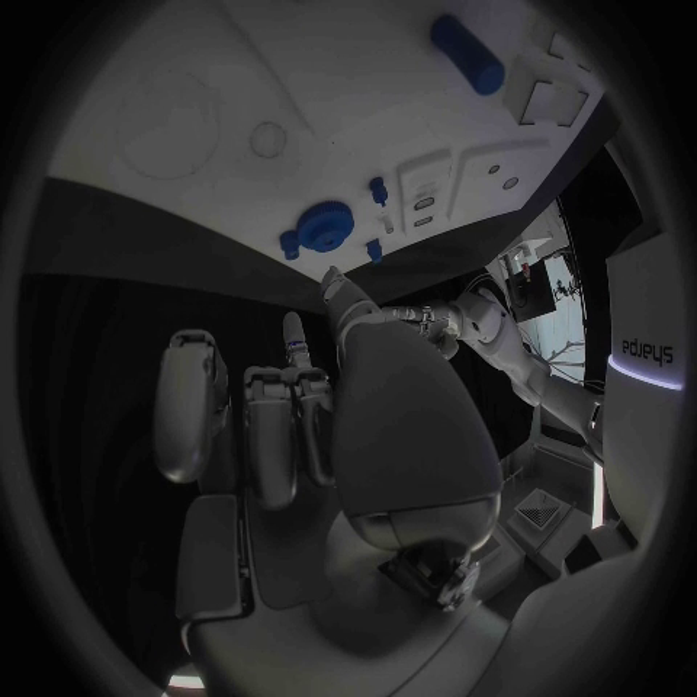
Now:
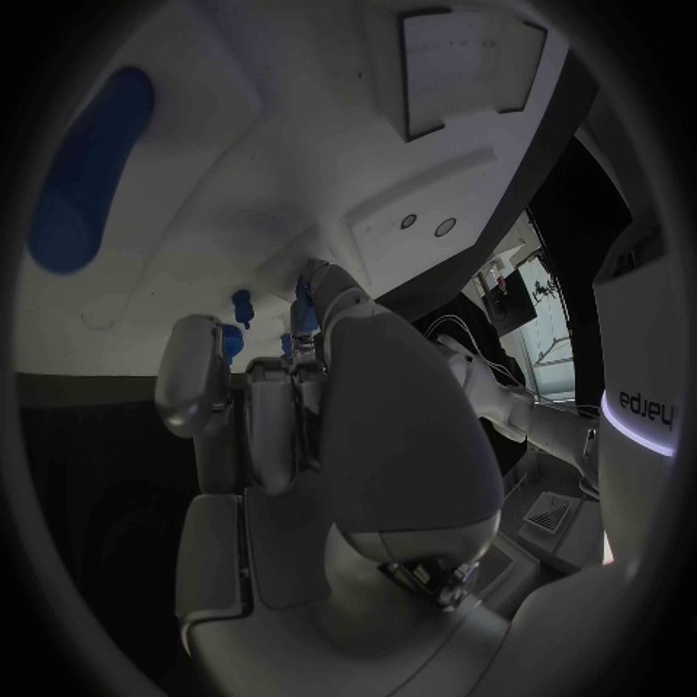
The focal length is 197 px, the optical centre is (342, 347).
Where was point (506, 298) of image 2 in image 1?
[528, 285]
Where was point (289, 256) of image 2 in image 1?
[428, 160]
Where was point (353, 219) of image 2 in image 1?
[468, 154]
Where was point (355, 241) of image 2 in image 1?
[462, 169]
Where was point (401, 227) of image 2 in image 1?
[489, 171]
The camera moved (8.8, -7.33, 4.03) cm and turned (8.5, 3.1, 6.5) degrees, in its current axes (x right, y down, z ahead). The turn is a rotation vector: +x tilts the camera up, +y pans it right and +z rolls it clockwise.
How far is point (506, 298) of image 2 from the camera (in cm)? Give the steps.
Match in image 1: (528, 285)
Lens distortion: too large to triangulate
Depth ≈ 119.9 cm
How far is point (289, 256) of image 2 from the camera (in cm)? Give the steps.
Match in image 1: (428, 160)
Lens distortion: too large to triangulate
Depth ≈ 11.7 cm
